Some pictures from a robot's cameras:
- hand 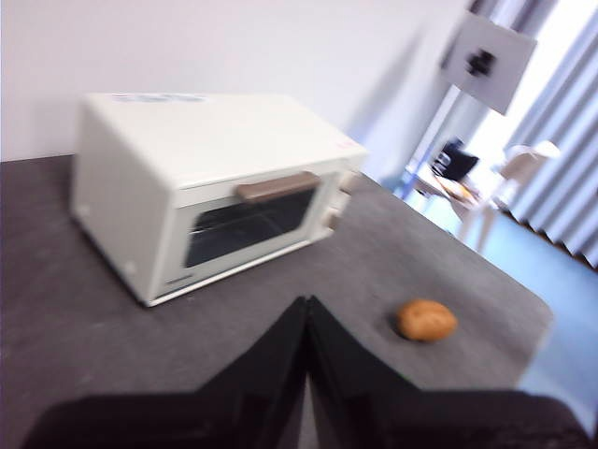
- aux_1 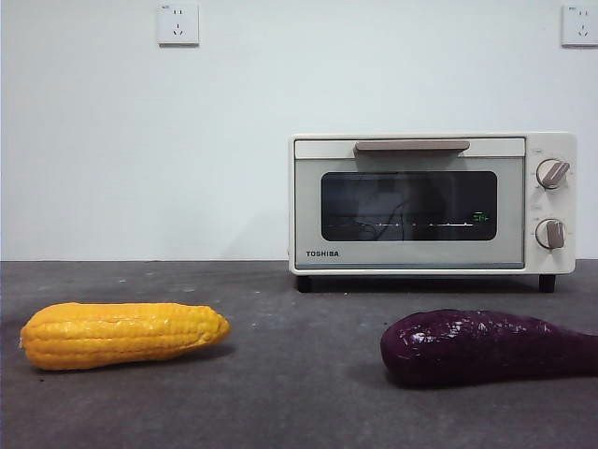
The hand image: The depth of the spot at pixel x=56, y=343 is 466 millimetres.
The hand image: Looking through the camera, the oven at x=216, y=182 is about 458 millimetres away.
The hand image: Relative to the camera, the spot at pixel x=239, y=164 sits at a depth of 492 millimetres.
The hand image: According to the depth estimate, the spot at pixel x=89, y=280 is 548 millimetres from the camera.
